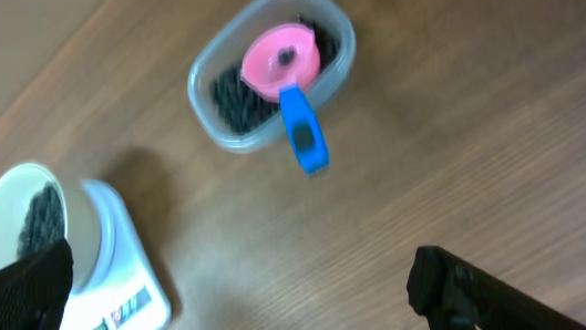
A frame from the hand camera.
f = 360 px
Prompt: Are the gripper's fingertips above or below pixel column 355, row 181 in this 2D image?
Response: In the 2D image, the gripper's fingertips are below pixel column 355, row 181.

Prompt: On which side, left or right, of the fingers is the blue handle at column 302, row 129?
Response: Looks like right.

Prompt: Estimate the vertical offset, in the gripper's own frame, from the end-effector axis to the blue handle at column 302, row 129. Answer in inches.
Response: Move the gripper 1.7 in down.

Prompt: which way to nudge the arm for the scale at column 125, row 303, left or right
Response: Left, judging by the image.

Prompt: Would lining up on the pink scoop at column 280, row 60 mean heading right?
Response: yes

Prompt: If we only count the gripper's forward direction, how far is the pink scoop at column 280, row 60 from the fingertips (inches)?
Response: Still 11.2 in.

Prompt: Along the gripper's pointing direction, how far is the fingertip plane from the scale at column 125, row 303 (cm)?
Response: Something like 21.5 cm.

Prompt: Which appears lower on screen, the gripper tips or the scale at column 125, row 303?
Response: The scale at column 125, row 303 is lower in the photo.

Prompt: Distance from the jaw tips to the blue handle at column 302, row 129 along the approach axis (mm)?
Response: 182 mm in the pointing direction.

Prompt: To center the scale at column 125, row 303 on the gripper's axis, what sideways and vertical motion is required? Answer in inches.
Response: Move 5.5 in left and 10.9 in down.

